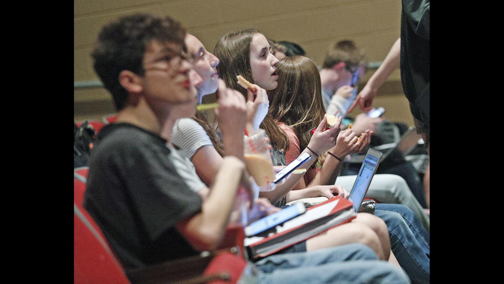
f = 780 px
the smartphone @ (275, 218) len (m)	0.16
the open laptop @ (357, 184) len (m)	0.33
the red binder @ (302, 227) len (m)	0.28
lens-to-iced drink @ (258, 158) distance (m)	1.85
